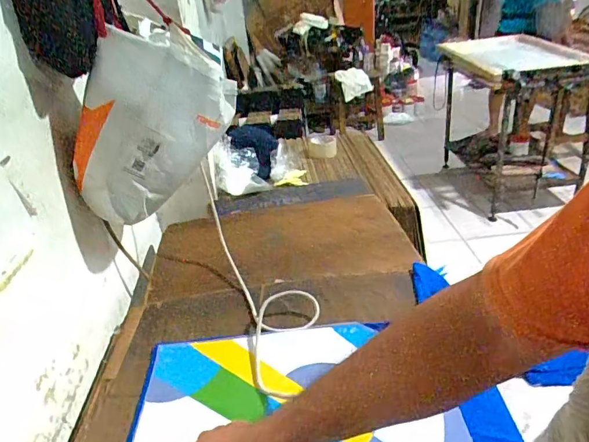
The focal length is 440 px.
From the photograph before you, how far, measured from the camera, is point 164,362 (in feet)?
2.42

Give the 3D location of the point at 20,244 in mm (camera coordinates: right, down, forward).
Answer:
(-378, 32, 606)

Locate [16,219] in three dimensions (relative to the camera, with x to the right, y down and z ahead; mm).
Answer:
(-379, -2, 600)

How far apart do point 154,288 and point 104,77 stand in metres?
0.42

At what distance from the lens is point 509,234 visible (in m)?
2.41

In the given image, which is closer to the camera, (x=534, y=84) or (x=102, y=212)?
(x=102, y=212)

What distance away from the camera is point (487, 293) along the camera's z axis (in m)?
0.34

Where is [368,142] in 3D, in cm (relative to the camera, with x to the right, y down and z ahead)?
(24.4, -25.8, 145.3)

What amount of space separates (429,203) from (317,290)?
6.435 ft

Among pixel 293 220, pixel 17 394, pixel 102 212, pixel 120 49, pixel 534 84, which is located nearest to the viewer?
pixel 17 394

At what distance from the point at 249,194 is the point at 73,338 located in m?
0.60

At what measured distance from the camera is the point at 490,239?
7.868 ft

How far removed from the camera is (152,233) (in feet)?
3.89

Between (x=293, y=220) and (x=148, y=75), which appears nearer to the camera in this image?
(x=148, y=75)

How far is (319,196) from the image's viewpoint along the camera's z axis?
1.27 meters

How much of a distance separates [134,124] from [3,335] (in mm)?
352

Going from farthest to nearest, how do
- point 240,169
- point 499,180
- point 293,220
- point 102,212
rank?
point 499,180 → point 240,169 → point 293,220 → point 102,212

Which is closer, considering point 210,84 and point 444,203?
point 210,84

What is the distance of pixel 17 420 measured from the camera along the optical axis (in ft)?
1.86

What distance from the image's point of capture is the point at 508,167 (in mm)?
2589

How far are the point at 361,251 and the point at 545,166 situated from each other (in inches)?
77.96

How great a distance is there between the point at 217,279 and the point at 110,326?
0.23 m

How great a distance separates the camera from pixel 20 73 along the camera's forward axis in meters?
0.65
